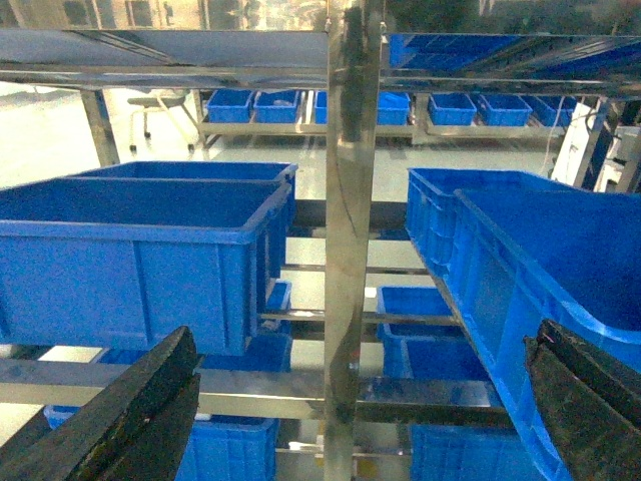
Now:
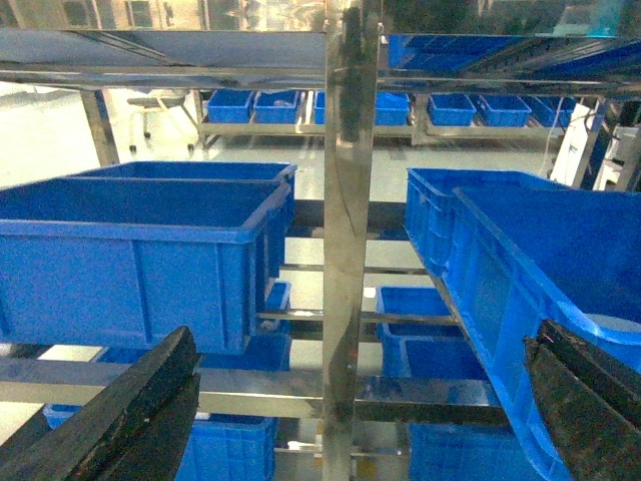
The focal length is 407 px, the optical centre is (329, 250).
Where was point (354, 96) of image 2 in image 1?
[355, 96]
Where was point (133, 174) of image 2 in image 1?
[134, 174]
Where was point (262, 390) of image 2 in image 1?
[263, 391]
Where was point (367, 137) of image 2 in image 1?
[368, 137]
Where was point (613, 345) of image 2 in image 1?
[620, 345]
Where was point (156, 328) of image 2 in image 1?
[157, 329]
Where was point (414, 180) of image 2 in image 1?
[415, 180]
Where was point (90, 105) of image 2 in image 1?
[90, 105]
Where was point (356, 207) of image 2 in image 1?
[357, 207]
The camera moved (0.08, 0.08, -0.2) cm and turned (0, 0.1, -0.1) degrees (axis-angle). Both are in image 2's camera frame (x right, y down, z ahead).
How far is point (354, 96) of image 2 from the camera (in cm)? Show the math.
Match in image 1: (355, 96)
Lens distortion: small
With the camera's turn undone = (355, 96) rotated by (0, -0.1, 0.1) degrees = (355, 96)
Parallax in x = 355 - 354 = 1 px, too small to triangulate
Estimated depth ~ 29.5 cm
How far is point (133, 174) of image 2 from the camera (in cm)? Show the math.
Match in image 1: (134, 174)
Lens distortion: small
With the camera's turn undone = (134, 174) rotated by (0, -0.1, 0.1) degrees = (133, 174)
Parallax in x = 133 - 133 = 0 px, too small to triangulate
Estimated depth ~ 104.9 cm
